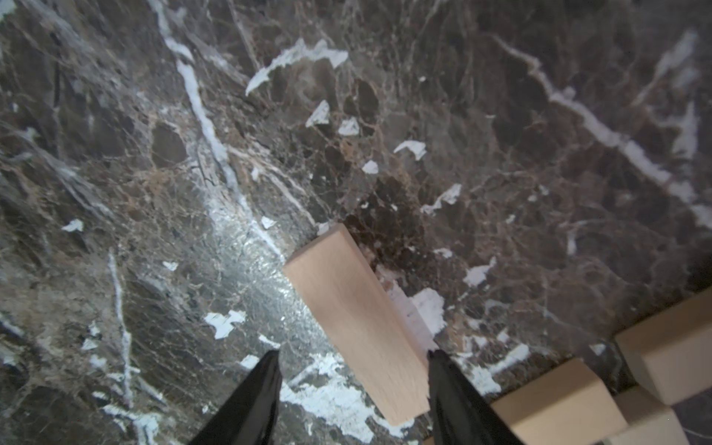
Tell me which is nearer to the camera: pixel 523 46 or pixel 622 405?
pixel 523 46

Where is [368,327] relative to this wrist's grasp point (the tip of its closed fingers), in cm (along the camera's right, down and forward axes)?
(0.6, -0.9, 1.1)

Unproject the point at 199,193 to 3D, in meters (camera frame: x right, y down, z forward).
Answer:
(-0.068, -0.012, 0.110)

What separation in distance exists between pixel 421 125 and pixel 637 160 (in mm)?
89

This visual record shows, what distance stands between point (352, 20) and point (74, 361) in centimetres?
20.8

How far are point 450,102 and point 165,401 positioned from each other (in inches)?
7.89

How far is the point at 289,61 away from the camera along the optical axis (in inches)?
3.82

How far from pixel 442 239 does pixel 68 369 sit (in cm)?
20.6

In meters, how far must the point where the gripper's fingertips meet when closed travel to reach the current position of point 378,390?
0.029

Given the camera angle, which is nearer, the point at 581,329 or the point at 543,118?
the point at 543,118

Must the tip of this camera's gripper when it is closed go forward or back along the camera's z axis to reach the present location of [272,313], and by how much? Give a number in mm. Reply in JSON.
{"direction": "forward", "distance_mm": 27}

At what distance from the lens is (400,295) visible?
0.118 meters

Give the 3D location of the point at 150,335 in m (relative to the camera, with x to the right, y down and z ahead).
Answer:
(-0.104, 0.054, 0.127)

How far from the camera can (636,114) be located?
97 millimetres

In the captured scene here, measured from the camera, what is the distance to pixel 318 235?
0.370 ft

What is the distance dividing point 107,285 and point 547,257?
0.208m

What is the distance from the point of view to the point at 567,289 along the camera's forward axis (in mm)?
115

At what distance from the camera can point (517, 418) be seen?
118mm

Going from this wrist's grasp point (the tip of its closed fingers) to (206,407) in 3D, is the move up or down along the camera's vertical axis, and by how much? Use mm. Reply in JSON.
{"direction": "down", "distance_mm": 44}

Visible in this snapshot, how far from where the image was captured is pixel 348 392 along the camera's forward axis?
0.432 feet

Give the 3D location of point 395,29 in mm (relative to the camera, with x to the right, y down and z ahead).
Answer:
(16, -68, 94)

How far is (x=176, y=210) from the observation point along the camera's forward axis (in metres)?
0.112

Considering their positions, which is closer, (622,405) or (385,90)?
(385,90)

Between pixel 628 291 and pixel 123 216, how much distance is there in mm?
233

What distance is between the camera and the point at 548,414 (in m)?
0.113
